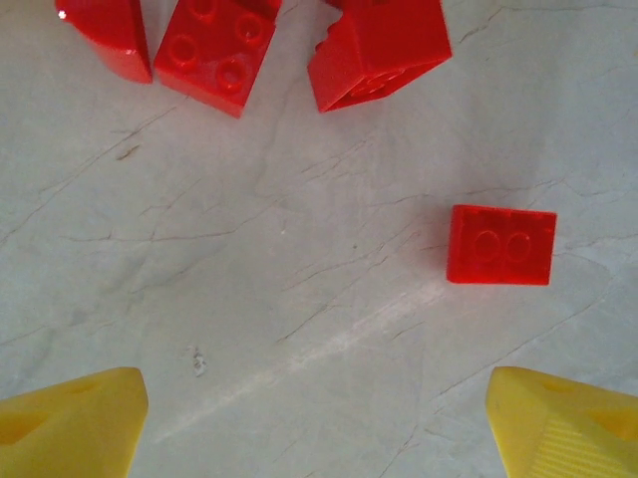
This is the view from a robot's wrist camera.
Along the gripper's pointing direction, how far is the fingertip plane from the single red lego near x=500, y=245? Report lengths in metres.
0.076 m
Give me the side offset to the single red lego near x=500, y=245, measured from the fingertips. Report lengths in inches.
Right: 3.0 in
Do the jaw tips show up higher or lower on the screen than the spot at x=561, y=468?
Higher
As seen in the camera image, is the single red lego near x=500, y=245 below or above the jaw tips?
Above
